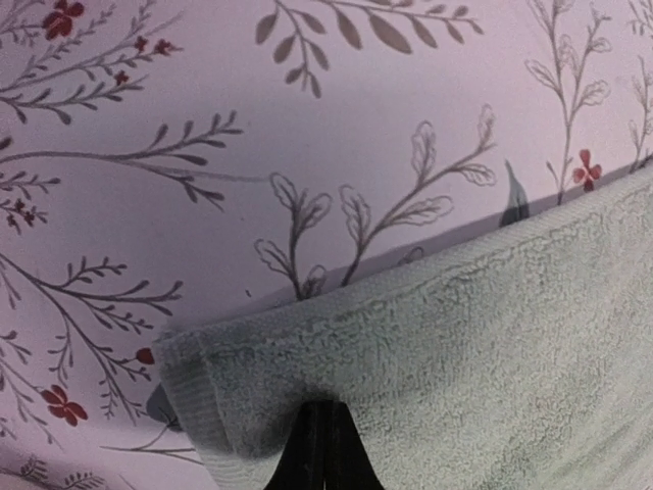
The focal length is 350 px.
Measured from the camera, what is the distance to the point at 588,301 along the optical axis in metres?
0.095

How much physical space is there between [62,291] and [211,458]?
71 millimetres

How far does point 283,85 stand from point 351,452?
0.085 meters

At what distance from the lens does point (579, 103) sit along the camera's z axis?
0.083m

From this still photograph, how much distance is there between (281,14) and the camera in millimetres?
73

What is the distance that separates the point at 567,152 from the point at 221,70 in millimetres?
101

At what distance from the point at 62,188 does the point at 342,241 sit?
3.09 inches

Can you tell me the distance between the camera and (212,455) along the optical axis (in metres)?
0.095

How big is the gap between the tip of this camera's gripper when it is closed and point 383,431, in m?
0.019

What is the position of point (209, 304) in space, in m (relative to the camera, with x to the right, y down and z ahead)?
(-0.030, 0.017, 0.087)

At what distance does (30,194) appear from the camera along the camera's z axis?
76 millimetres

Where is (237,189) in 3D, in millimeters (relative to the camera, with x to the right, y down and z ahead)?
(-21, -12, 81)

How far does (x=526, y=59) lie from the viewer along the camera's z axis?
3.13 inches

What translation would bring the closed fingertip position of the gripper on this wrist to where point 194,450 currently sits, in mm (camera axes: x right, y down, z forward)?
(-43, 19, 3)

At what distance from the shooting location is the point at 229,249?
0.084 metres

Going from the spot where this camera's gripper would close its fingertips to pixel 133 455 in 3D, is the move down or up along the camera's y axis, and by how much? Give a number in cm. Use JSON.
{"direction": "down", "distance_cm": 2.6}

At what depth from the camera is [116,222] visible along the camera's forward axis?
0.263ft

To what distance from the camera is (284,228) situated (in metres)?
0.084

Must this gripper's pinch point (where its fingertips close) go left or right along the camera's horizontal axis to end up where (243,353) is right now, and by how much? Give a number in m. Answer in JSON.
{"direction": "left", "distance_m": 0.022}

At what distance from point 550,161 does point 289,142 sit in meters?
0.075

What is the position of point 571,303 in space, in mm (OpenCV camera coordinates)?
(83, 21, 95)
